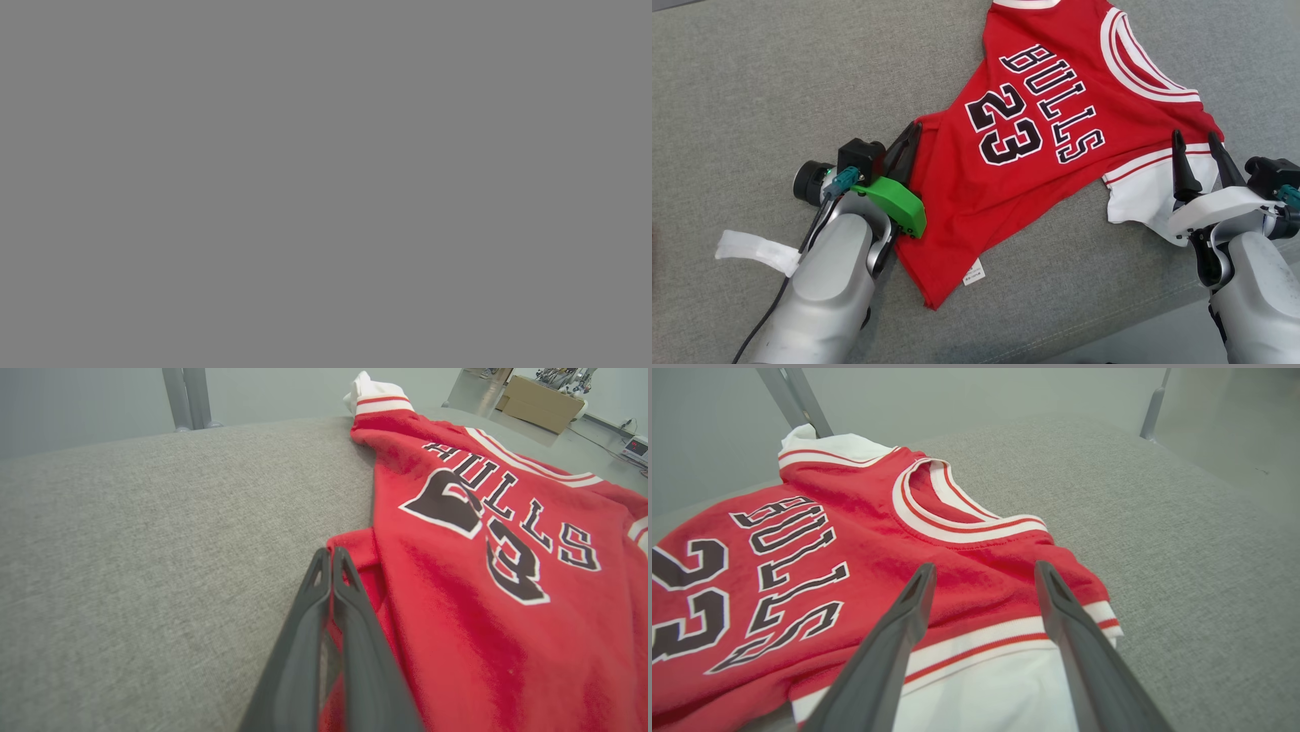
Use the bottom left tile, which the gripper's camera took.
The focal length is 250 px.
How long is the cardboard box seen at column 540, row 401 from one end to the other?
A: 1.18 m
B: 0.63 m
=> B
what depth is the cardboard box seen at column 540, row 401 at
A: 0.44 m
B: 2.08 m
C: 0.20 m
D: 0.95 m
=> B
